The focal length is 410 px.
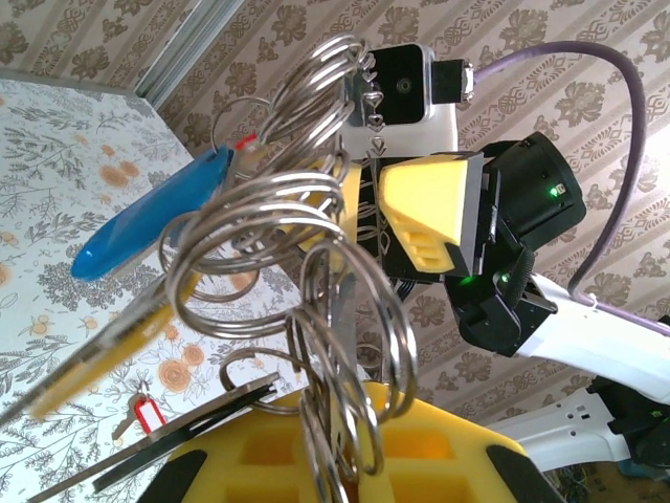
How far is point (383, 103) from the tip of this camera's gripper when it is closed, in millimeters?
182

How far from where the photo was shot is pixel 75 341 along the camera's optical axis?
40.0 centimetres

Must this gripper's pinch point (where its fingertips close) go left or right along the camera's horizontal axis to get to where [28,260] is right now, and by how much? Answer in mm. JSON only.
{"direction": "left", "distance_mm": 319}

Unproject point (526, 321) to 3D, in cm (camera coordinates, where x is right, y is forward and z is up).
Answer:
(14.6, 31.6, -5.4)

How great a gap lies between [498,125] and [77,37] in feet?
2.204

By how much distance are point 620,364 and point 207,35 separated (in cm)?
81.1

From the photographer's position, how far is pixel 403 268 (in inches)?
8.60

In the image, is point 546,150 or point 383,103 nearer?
point 383,103

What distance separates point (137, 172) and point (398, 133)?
528 millimetres

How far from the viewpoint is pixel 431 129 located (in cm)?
22.9

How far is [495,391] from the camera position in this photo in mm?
781

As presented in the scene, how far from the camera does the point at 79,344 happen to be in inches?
15.76

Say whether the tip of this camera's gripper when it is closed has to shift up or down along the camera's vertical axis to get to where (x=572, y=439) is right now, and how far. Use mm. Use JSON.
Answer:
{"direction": "down", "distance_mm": 159}

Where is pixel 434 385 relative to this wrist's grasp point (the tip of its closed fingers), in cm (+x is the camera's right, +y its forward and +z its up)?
(19.1, 72.0, -23.1)

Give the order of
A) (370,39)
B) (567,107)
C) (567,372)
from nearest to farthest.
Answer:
(567,107) < (370,39) < (567,372)

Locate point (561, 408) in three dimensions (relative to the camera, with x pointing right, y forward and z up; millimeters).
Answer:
(246, 445, -172)

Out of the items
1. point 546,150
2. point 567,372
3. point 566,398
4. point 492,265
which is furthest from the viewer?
point 567,372

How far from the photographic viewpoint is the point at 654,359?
0.353 meters

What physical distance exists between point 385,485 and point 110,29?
0.792 metres

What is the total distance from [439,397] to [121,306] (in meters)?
0.618

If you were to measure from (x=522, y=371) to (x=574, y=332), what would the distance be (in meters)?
0.473

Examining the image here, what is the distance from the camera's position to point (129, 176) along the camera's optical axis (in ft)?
1.993

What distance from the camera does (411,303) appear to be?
784 mm

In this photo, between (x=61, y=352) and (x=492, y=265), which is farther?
(x=61, y=352)

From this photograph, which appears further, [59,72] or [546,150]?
[59,72]

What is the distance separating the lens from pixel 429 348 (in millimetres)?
798

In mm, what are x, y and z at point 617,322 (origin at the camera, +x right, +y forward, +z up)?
(240, 348, -60)
